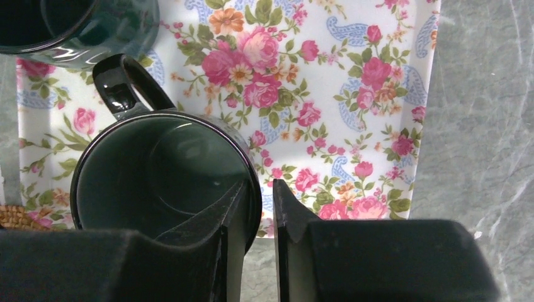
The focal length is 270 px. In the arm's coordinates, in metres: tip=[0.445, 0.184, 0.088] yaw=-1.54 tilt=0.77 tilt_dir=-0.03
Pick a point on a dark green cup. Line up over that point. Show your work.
Dark green cup: at (162, 163)
Going straight down, the gripper lands at: (259, 163)
Error right in the picture: about -0.066 m
Error up in the picture: about 0.006 m
Picture right, in the arm's axes = (cos(yaw), sin(yaw)) = (cos(-1.54), sin(-1.54)) = (0.031, -1.000)
Picture up, in the arm's axes = (-sin(yaw), cos(yaw)) = (1.000, 0.031)
Move = error right * picture right + error up * picture up = -0.066 * (0.031, -1.000) + 0.006 * (1.000, 0.031) = (0.004, 0.066) m
Target = tip + move = (0.445, 0.184) + (0.004, 0.066) = (0.449, 0.250) m
Distance to move = sqrt(0.004^2 + 0.066^2) = 0.066 m
Lined up already (within 0.02 m)? 0.066 >= 0.02, so no
